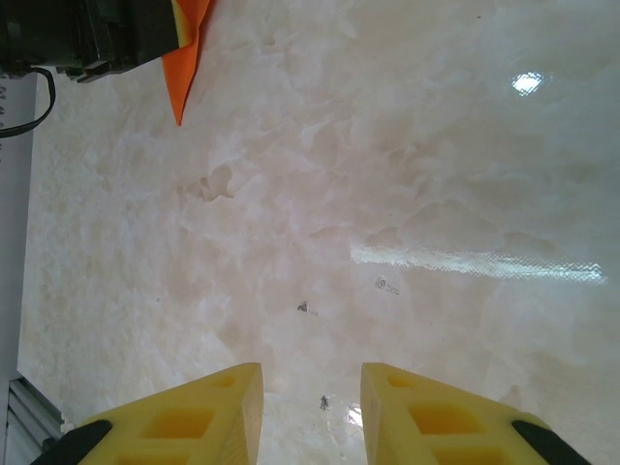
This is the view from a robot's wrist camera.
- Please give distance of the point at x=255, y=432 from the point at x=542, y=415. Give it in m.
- About 0.128 meters
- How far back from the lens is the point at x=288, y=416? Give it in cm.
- About 23.7 centimeters
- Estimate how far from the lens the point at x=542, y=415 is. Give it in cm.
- About 15.2 centimeters
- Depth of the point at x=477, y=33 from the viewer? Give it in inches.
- About 7.0 inches
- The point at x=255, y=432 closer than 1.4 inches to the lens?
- Nope
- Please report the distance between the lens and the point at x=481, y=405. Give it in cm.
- About 6.8 centimeters
